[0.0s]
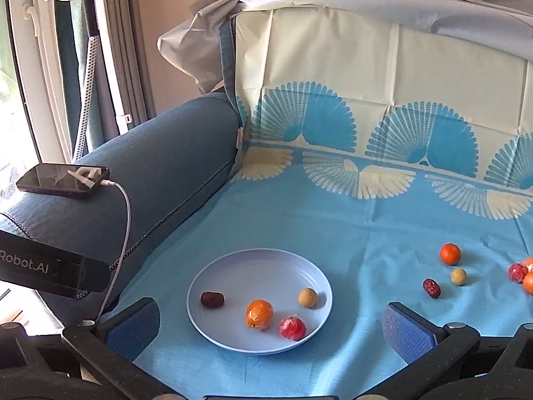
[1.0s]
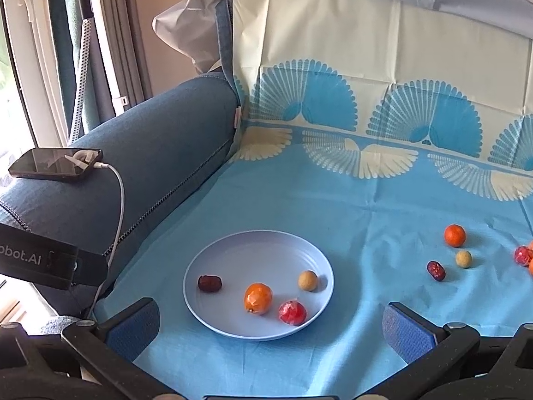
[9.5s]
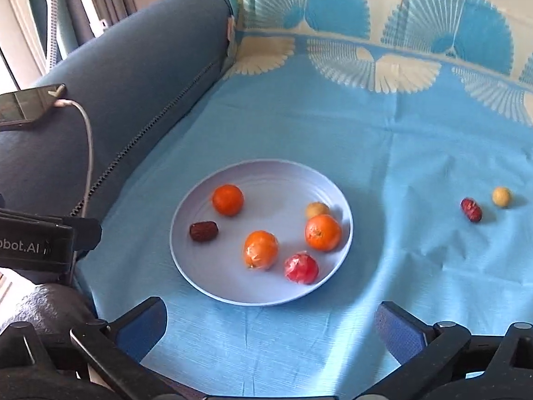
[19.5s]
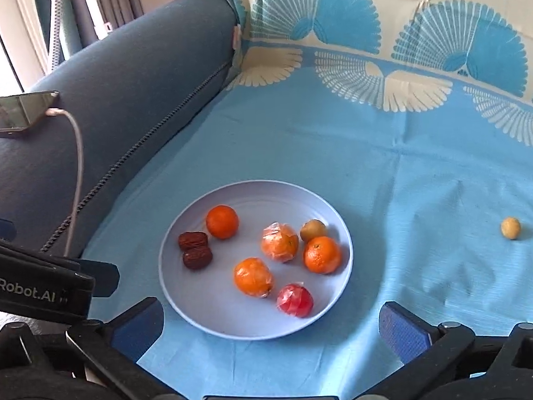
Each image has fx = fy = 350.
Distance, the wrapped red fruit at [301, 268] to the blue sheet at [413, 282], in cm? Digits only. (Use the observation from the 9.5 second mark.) 11.5
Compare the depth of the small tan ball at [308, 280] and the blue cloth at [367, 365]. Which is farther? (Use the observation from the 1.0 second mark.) small tan ball
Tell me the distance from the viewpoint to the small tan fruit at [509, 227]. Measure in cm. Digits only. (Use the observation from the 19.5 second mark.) 33.8
